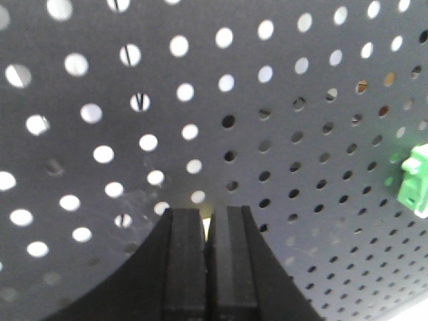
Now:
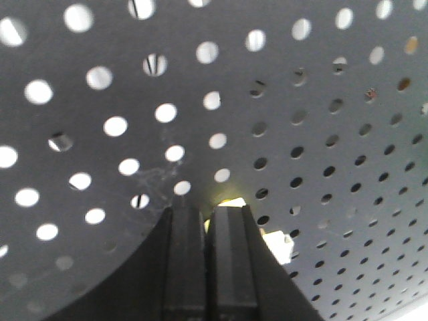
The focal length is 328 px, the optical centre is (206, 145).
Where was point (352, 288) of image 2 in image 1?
[322, 301]
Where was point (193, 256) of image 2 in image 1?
on the gripper
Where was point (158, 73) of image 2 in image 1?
[143, 109]
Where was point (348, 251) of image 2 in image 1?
[314, 266]
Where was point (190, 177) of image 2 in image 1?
[169, 198]
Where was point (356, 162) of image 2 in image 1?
[317, 186]
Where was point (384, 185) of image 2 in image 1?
[344, 206]
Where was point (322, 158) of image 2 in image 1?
[287, 182]
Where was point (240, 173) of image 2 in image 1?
[213, 195]
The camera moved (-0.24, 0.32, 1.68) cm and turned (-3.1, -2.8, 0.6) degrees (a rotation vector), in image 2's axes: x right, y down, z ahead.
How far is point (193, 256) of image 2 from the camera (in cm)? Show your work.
In image 1: it moves with the camera, so can't triangulate
Estimated depth: about 8.4 cm
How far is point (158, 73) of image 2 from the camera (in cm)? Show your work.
In image 1: (143, 109)
Lens distortion: small
Without the rotation = (143, 109) rotated by (3.1, 2.8, -0.6) degrees = (159, 92)
Shift in y = 92 - 73 = 19 px
Pixels from centre = 92 - 145 = -53 px
Depth = (focal length * move down - pixels from centre * move ahead) / shift = (328 * 0.32 - (-53) * 1.68) / 19 = (104.96 - (-89.04)) / 19 = 194 / 19 = 10.2 cm
